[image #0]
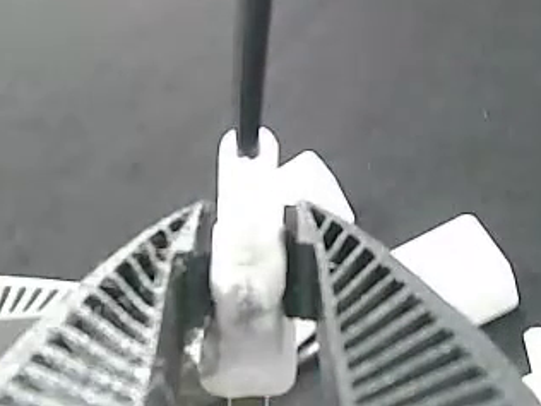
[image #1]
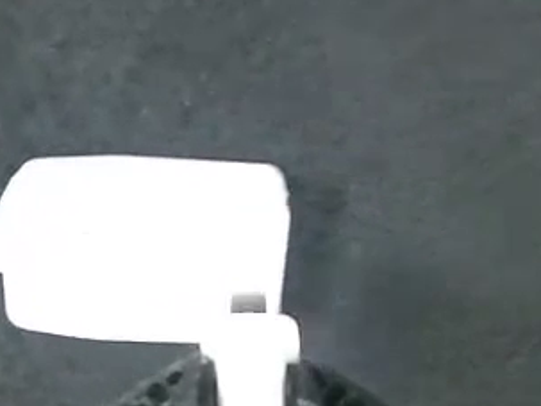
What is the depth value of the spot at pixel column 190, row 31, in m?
0.150 m.
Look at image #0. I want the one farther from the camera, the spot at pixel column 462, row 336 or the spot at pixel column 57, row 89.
The spot at pixel column 57, row 89.
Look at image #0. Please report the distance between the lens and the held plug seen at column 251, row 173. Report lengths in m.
0.123 m.
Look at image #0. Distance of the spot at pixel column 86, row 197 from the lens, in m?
0.390 m.
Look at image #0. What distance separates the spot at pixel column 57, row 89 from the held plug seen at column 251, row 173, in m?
0.390 m.
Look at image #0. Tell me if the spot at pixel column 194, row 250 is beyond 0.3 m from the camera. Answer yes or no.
No.
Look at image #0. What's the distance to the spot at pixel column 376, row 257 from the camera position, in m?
0.113 m.
